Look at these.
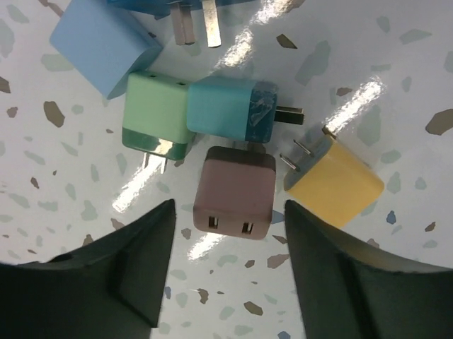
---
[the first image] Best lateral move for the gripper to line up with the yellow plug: right.
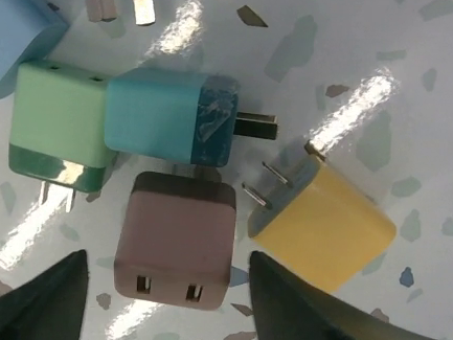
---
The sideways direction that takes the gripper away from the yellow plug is left.
